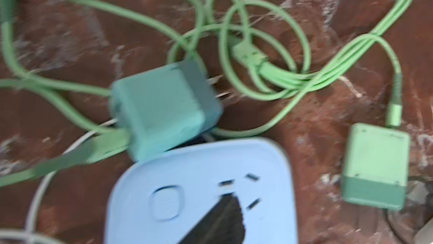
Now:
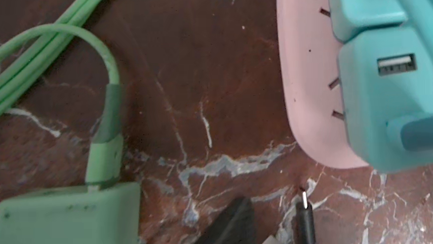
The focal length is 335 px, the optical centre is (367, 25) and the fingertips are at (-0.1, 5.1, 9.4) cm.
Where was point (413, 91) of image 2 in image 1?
out of view
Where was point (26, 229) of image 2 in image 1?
[372, 140]
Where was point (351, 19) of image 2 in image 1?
out of view
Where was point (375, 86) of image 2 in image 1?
out of view
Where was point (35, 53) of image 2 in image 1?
[359, 48]
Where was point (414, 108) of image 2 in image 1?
out of view
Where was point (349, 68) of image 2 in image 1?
out of view
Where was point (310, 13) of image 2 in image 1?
out of view
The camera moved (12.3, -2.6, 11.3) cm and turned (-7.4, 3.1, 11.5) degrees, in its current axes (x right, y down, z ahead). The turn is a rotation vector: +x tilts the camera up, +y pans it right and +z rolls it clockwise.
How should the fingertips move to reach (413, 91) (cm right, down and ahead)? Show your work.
In image 1: out of view, so can't triangulate
Depth by eye ≈ 10.2 cm
Right of the camera = (x − centre x) × depth ÷ focal length = (413 − 367) × 10.2 ÷ 335 = 1.4 cm
Down from the camera = (y − centre y) × depth ÷ focal length = (91 − 25) × 10.2 ÷ 335 = 2.0 cm
From the fingertips = (right, down, depth) − fingertips = (1.4, 2.0, 10.2) − (-0.1, 5.1, 9.4) = (1.5, -3.1, 0.8) cm
If I closed now, would that point be between the fingertips? no
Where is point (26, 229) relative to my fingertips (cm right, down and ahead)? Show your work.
In image 1: (372, 140)
Lens distortion: small
Corrected for the turn = (372, 140) rotated by (7.4, -3.1, -11.5) degrees = (372, 92)
Parallax in x = 372 − 26 = 346 px
Pixels from centre = 372 − 367 = 5 px
Depth = (focal length × move right − pixels from centre × move ahead) ÷ parallax = (335 × 12.3 − 5 × 11.3) ÷ 346 = (4120.5 − 56.5) ÷ 346 = 4064 ÷ 346 = 11.7 cm
Right of the camera ≈ -12.0 cm
Down from the camera ≈ 6.7 cm
From the fingertips = (right, down, depth) − fingertips = (-12.0, 6.7, 11.7) − (-0.1, 5.1, 9.4) = (-11.9, 1.6, 2.3) cm
If I closed now, would that point be between the fingertips? no
